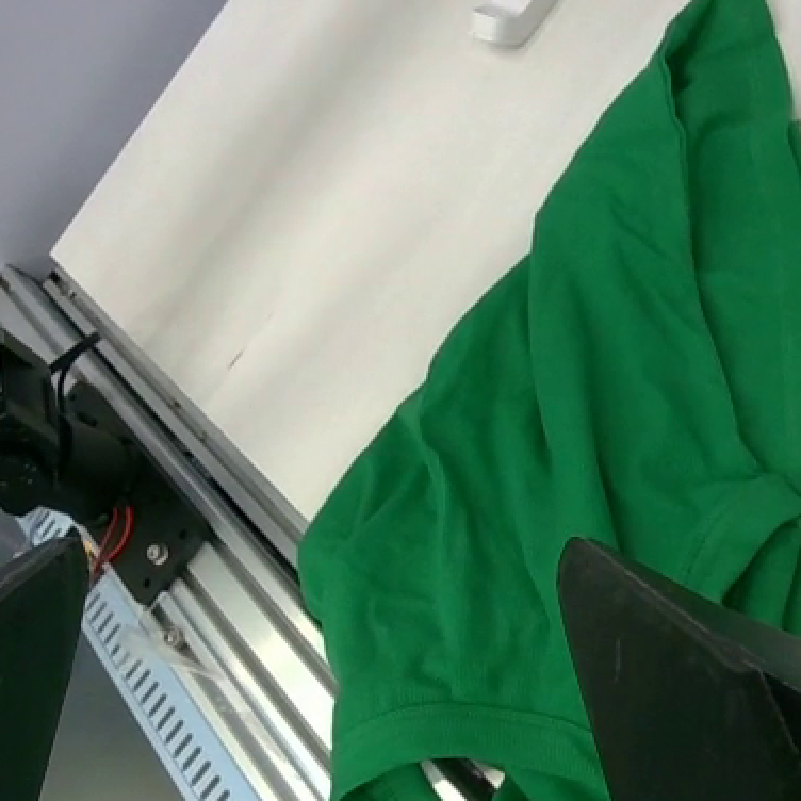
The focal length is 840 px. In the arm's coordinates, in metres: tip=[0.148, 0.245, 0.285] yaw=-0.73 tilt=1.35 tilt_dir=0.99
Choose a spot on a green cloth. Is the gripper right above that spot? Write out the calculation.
Green cloth: pixel (631, 395)
Where the gripper would land: (681, 715)
Error right in the image ≈ 0.009 m, ignoring height (the point only appears left of the landing spot because of the viewpoint)
Error up in the image ≈ 0.142 m
Image right, in the arm's axes = (cos(yaw), sin(yaw)) = (cos(-0.73), sin(-0.73)) = (0.745, -0.667)
Image up, in the arm's axes = (-sin(yaw), cos(yaw)) = (0.667, 0.745)
Move = error right × image right + error up × image up = 0.009 × (0.745, -0.667) + 0.142 × (0.667, 0.745) = (0.101, 0.100) m
Target = tip + move = (0.148, 0.245) + (0.101, 0.100) = (0.249, 0.345) m
Length of the move = √(0.101² + 0.100²) = 0.142 m
Lined up (within 0.02 m)? 0.142 ≥ 0.02, so no
